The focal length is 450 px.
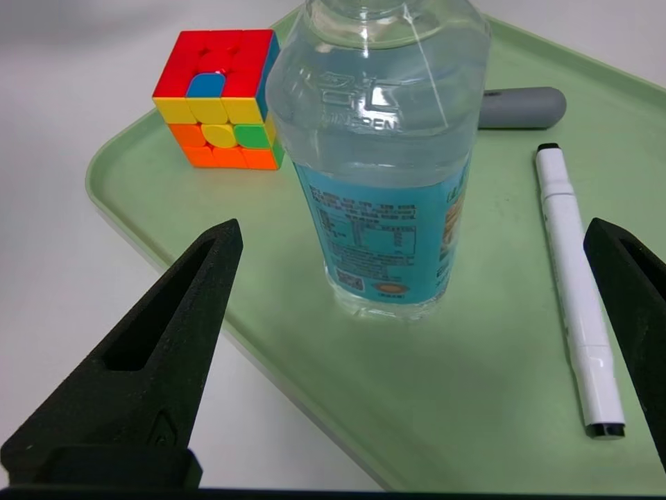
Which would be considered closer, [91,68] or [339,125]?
[339,125]

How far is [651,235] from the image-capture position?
0.22m

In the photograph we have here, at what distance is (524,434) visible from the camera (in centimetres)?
18.2

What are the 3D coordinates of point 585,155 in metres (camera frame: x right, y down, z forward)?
(0.148, -0.055, 0.250)

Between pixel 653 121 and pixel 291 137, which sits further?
pixel 653 121

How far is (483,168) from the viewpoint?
0.836 ft

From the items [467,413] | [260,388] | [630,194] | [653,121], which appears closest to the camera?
[467,413]

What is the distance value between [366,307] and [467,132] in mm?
119

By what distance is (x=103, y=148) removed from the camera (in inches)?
11.44

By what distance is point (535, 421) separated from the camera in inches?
7.23

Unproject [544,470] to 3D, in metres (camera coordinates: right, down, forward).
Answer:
(0.086, 0.090, 0.174)

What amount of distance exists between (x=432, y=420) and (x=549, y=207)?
121 millimetres

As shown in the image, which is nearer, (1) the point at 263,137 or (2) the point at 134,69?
(1) the point at 263,137

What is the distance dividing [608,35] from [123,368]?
14.40 inches

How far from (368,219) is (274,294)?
0.11m

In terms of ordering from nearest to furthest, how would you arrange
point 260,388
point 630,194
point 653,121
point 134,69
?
point 260,388
point 630,194
point 653,121
point 134,69

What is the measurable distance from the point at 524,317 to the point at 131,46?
1.139ft

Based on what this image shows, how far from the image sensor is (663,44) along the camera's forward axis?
292mm

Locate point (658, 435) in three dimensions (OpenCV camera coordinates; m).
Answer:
(0.061, 0.035, 0.079)

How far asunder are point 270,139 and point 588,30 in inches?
9.66

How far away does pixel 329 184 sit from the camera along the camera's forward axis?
5.18 inches

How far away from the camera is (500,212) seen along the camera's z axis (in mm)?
238

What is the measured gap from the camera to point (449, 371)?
200 millimetres
